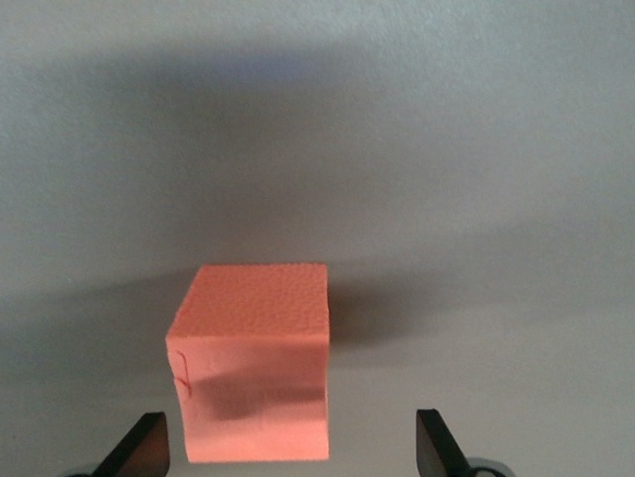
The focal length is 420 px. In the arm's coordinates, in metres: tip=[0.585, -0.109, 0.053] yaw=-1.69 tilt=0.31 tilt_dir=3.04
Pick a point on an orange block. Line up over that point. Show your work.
Orange block: at (255, 362)
Where the gripper would land: (293, 405)
Offset right in the image ≈ -0.015 m
Offset up in the image ≈ 0.020 m
Image right, in the arm's axes = (cos(yaw), sin(yaw)) = (cos(-1.69), sin(-1.69)) = (-0.119, -0.993)
Image up, in the arm's axes = (-sin(yaw), cos(yaw)) = (0.993, -0.119)
Move = offset right · image right + offset up · image up = -0.015 · (-0.119, -0.993) + 0.020 · (0.993, -0.119) = (0.022, 0.013) m
Target = tip + move = (0.585, -0.109) + (0.022, 0.013) = (0.607, -0.096) m
Length of the move = √(0.022² + 0.013²) = 0.026 m
Lined up to begin with (within 0.02 m)? 0.026 ≥ 0.02, so no
